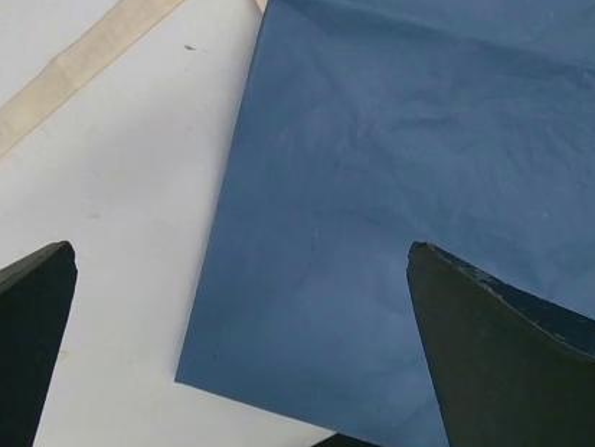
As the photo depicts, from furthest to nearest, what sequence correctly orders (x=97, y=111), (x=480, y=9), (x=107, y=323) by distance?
(x=107, y=323) → (x=97, y=111) → (x=480, y=9)

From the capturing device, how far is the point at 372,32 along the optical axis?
321 millimetres

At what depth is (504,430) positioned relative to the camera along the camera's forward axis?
3.84 inches

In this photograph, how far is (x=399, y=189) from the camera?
343 millimetres

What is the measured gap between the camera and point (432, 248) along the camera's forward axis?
13.6cm

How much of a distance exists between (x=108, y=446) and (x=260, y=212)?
20.8 centimetres

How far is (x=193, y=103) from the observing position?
1.109 ft

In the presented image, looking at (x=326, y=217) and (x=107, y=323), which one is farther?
(x=107, y=323)

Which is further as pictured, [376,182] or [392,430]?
[392,430]

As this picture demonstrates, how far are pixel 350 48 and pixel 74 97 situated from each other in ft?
0.572

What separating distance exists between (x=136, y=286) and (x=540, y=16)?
0.968 feet

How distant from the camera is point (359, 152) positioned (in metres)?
0.338

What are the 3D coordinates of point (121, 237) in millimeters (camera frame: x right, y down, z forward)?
(-114, 10, 361)

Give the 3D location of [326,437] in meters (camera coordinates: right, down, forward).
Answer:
(0.020, 0.146, 0.391)

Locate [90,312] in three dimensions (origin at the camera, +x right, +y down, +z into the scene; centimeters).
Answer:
(-14.1, 6.1, 37.5)

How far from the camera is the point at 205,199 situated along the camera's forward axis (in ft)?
1.157

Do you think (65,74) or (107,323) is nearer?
(65,74)

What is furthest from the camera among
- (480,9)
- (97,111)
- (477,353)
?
(97,111)

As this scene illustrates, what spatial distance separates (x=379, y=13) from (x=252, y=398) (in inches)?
10.14

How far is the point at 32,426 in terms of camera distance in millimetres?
117

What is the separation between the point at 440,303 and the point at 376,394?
26.7 centimetres

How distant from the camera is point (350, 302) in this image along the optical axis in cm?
36.1

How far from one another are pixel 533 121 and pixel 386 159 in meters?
0.086
